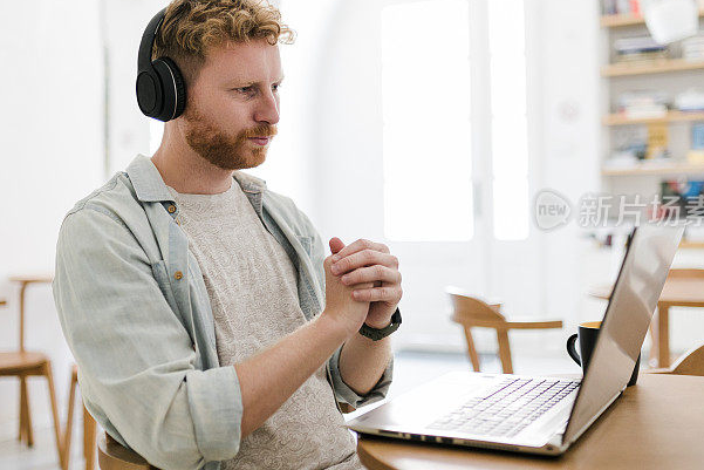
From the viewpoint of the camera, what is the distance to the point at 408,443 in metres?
0.96

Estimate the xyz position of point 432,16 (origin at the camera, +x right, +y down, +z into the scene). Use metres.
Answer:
(0.63, -1.69, 6.00)

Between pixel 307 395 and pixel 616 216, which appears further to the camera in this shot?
pixel 616 216

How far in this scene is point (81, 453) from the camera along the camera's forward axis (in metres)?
3.51

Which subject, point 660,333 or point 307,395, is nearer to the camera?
point 307,395

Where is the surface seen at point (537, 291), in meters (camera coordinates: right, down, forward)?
(1.36, 0.41, 5.79)

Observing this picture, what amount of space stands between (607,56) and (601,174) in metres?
0.86

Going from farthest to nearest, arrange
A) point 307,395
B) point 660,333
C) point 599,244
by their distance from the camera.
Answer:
point 599,244
point 660,333
point 307,395

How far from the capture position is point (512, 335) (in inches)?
228

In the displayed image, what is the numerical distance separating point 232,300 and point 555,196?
186 inches

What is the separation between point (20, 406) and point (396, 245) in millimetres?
3261

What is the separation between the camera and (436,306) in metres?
6.08

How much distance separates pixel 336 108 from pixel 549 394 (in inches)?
212

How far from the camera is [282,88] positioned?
5507mm

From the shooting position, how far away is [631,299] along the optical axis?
3.15ft

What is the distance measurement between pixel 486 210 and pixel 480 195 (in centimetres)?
12

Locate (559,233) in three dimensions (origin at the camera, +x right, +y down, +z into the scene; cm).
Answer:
(152, -1, 575)

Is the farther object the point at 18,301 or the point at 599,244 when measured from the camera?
the point at 599,244

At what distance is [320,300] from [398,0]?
5.08 m

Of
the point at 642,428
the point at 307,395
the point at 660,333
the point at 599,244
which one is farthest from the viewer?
the point at 599,244

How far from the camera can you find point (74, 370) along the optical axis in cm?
307

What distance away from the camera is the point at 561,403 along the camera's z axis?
3.60 feet

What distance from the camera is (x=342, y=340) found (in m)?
1.09
